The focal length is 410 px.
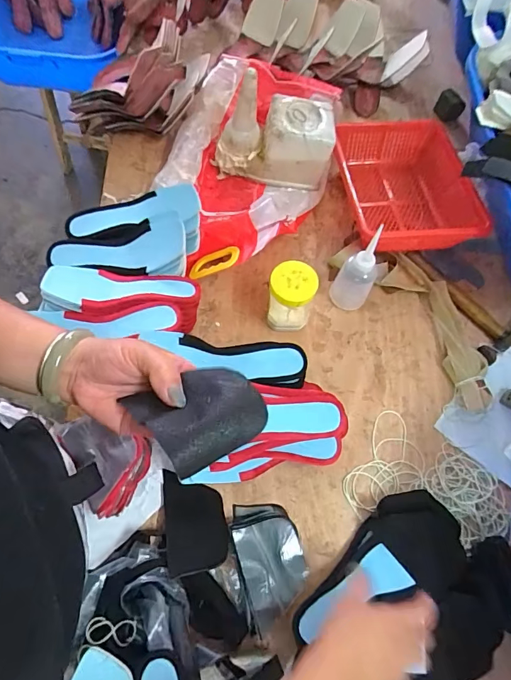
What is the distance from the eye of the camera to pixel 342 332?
2.313 ft

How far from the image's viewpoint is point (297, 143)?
0.74 meters

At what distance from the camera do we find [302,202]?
0.74m

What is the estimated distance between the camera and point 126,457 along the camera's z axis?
54.1 cm

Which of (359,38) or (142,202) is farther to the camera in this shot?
(359,38)

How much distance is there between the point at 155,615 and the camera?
47.5 centimetres

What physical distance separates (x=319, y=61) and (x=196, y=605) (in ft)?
3.46

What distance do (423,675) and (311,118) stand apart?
2.823 ft

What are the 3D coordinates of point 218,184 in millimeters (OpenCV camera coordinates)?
(-75, -315, 820)

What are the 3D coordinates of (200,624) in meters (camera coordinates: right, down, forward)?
(-0.068, 0.353, 0.502)

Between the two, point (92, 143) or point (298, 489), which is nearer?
point (298, 489)

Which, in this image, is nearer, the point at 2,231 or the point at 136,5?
the point at 136,5

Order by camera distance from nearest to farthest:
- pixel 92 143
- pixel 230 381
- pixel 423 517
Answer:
pixel 230 381
pixel 423 517
pixel 92 143

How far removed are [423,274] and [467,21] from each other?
1.759ft

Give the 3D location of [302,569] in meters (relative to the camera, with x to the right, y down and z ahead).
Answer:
(0.059, 0.290, 0.511)

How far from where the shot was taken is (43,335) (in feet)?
1.12

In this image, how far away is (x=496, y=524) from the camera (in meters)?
0.58

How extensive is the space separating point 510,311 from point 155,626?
75.1cm

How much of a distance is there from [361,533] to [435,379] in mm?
276

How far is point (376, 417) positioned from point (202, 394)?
42.2cm

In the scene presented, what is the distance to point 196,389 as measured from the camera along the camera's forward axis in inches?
12.10

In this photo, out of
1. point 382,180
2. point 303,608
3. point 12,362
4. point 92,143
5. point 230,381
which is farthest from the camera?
point 92,143

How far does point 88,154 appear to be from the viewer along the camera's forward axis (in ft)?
5.68
